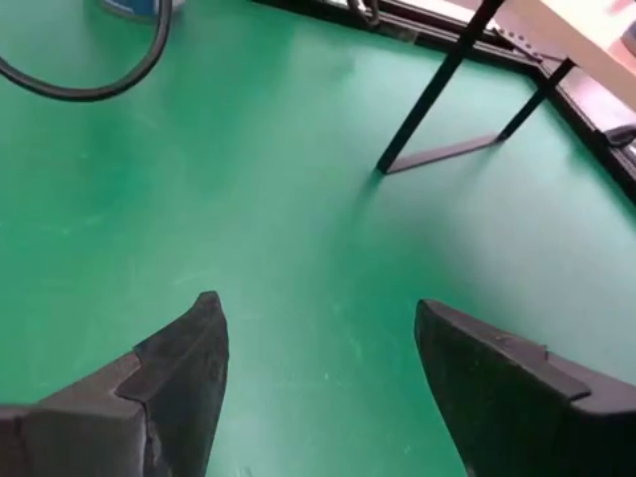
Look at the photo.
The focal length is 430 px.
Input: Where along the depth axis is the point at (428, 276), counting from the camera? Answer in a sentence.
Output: Measured from the camera, the point at (428, 276) is 28.9 cm away.
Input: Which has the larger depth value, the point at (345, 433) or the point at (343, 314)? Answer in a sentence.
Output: Measured from the camera, the farther of the point at (345, 433) and the point at (343, 314) is the point at (343, 314).
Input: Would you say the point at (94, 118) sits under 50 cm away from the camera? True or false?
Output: true
